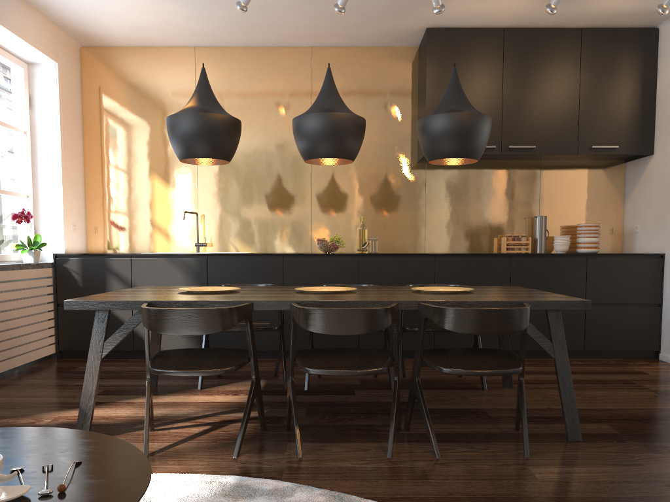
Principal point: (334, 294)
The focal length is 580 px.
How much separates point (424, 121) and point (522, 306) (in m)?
1.15

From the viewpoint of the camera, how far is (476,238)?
5469 millimetres

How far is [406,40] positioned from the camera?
17.0 feet

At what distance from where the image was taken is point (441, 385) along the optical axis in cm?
393

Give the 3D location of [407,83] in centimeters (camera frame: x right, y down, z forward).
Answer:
(68, -196, 536)

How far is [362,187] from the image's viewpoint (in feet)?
17.8

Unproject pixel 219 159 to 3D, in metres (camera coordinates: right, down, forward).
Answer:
(-0.68, -0.79, 3.40)

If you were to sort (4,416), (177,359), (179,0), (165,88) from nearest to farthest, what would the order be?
(177,359) < (4,416) < (179,0) < (165,88)

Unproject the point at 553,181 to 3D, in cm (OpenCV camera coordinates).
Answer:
(205, -106, 543)

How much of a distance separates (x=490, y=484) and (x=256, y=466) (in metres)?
0.96

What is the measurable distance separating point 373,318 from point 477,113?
1.34m

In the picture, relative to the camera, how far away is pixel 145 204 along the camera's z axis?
17.9ft

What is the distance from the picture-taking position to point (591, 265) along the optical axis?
4786mm

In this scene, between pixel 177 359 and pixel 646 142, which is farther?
pixel 646 142

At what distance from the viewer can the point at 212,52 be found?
5.34 meters

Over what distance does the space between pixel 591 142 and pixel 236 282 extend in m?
3.24

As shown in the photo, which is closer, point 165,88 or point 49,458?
point 49,458

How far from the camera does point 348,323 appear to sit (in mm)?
2469

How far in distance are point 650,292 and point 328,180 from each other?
294cm

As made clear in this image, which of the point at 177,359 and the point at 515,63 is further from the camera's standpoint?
the point at 515,63

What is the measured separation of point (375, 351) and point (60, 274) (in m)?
3.15

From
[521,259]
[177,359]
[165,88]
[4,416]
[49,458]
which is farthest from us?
[165,88]

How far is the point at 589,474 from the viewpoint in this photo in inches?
93.1
